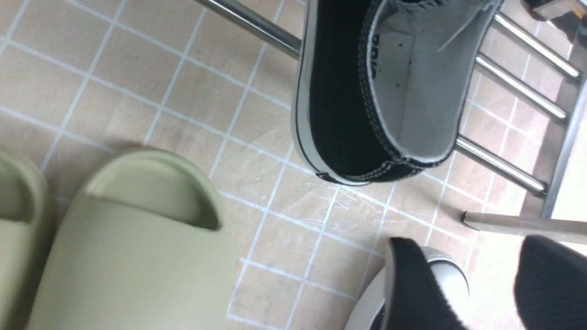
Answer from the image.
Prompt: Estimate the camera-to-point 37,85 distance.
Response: ~256 millimetres

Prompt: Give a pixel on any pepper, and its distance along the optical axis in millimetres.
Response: I can't find the pepper in this picture.

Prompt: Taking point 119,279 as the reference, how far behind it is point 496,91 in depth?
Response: ~168 millimetres

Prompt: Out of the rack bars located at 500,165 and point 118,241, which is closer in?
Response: Point 118,241

